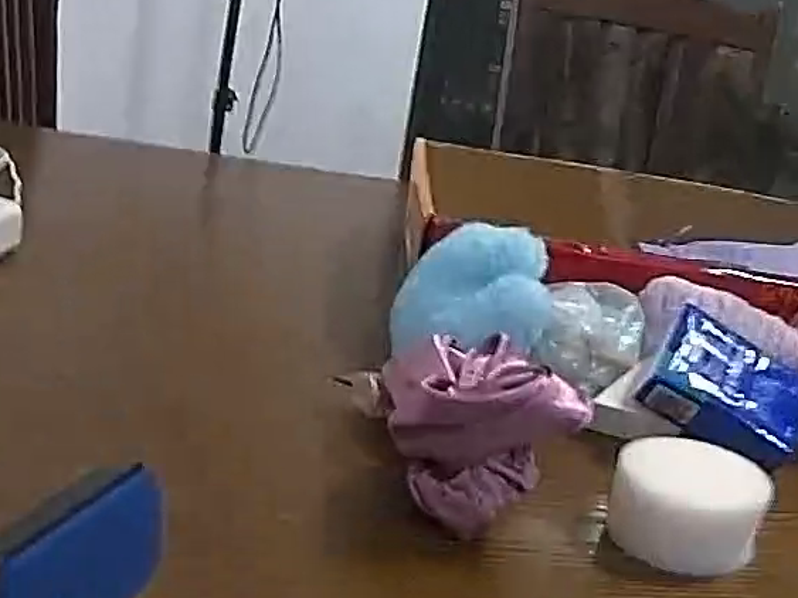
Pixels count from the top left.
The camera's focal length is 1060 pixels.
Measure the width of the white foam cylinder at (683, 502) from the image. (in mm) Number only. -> 56
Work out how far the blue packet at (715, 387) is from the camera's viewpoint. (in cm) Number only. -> 45.6
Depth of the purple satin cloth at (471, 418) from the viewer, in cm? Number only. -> 35.8
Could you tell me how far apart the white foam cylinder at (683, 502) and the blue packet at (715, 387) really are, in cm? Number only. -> 9.6
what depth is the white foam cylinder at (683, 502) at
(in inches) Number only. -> 14.5
